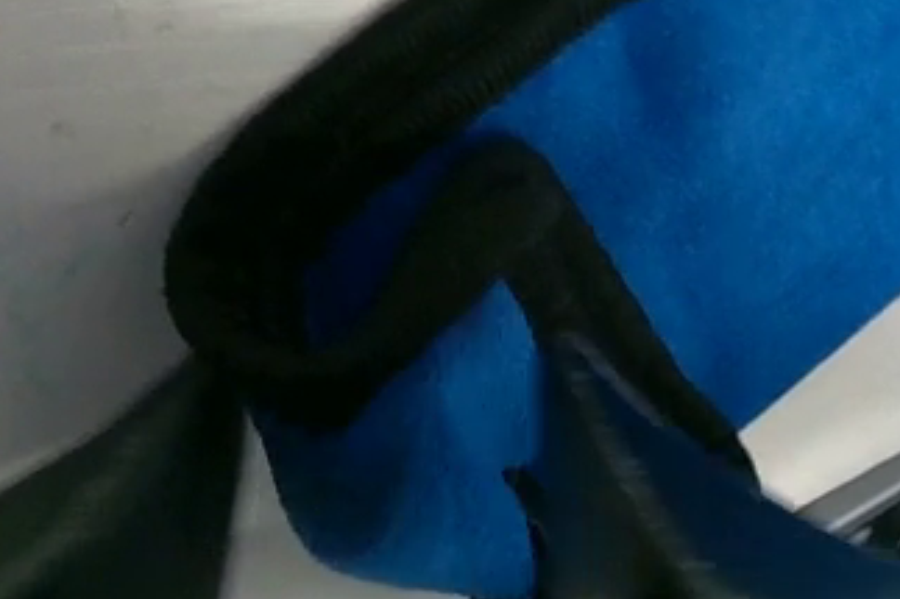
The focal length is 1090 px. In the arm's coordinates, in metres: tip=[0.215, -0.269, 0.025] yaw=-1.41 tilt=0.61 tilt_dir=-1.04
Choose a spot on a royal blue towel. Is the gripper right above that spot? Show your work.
Royal blue towel: pixel (731, 82)
Going straight down, the gripper lands at: (395, 347)
Gap right in the image ~ 0.066 m
Gap up in the image ~ 0.018 m
Image right, in the arm's axes = (cos(yaw), sin(yaw)) = (cos(-1.41), sin(-1.41)) = (0.160, -0.987)
Image up, in the arm's axes = (-sin(yaw), cos(yaw)) = (0.987, 0.160)
Move = gap right * image right + gap up * image up = 0.066 * (0.160, -0.987) + 0.018 * (0.987, 0.160) = (0.028, -0.062) m
New position = tip + move = (0.215, -0.269) + (0.028, -0.062) = (0.243, -0.331) m
Distance to move = sqrt(0.028**2 + (-0.062)**2) = 0.068 m
Lined up (within 0.02 m)? 0.068 >= 0.02, so no
